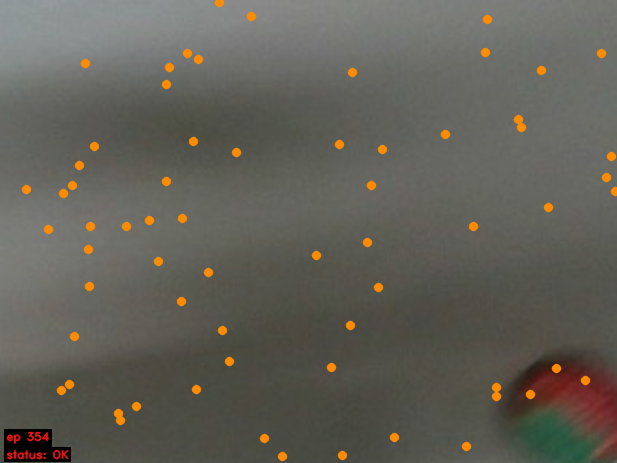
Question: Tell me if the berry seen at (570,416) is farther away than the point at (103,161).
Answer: Yes

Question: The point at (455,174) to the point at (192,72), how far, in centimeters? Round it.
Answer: 8

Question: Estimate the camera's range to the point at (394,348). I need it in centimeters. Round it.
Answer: 24

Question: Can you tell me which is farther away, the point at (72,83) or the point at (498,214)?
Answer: point at (498,214)

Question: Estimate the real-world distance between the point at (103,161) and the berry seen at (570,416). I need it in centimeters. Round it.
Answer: 14

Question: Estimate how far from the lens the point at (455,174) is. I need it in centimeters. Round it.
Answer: 23

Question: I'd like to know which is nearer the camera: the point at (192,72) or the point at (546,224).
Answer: point at (192,72)

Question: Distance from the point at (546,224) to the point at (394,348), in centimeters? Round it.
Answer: 5

